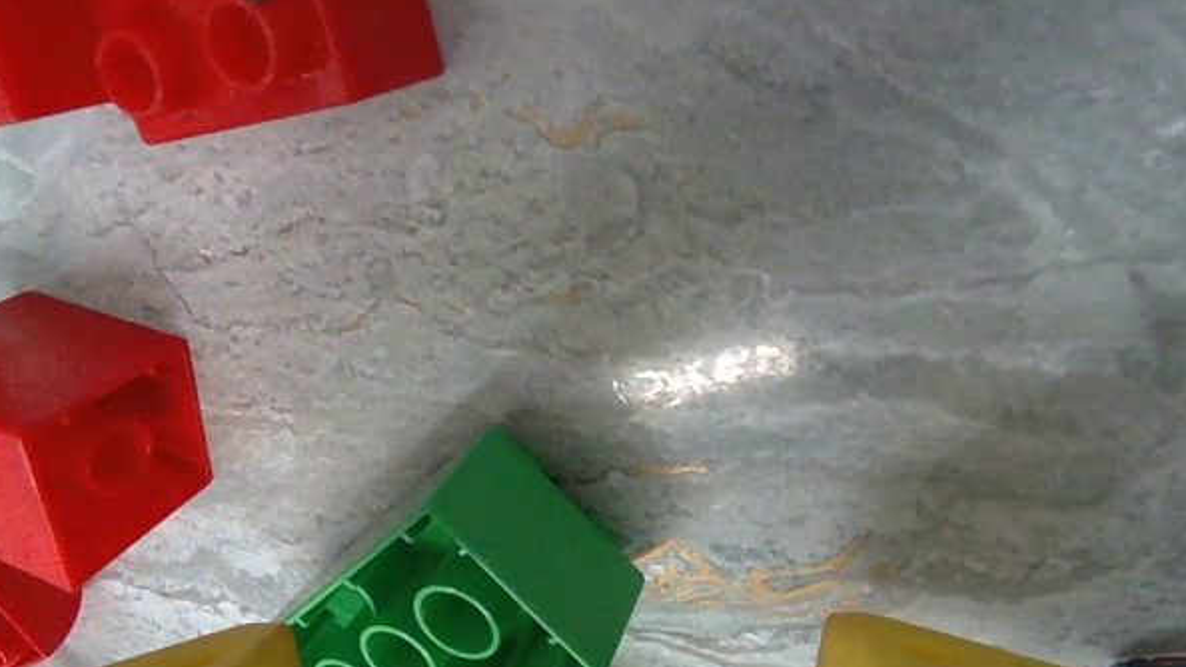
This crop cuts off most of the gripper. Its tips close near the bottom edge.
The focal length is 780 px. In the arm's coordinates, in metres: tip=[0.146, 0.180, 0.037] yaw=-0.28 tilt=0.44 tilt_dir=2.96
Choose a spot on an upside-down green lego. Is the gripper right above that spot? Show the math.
Upside-down green lego: pixel (480, 614)
Going straight down, the gripper lands at: (584, 614)
Error right in the image ≈ -0.016 m
Error up in the image ≈ -0.008 m
Image right, in the arm's axes = (cos(yaw), sin(yaw)) = (cos(-0.28), sin(-0.28)) = (0.961, -0.276)
Image up, in the arm's axes = (-sin(yaw), cos(yaw)) = (0.276, 0.961)
Move = error right × image right + error up × image up = -0.016 × (0.961, -0.276) + (-0.008) × (0.276, 0.961) = (-0.018, -0.003) m
Target = tip + move = (0.146, 0.180) + (-0.018, -0.003) = (0.128, 0.177) m
Distance to move = √((-0.018)² + (-0.003)²) = 0.018 m
Lined up (within 0.02 m)? 0.018 < 0.02, so yes
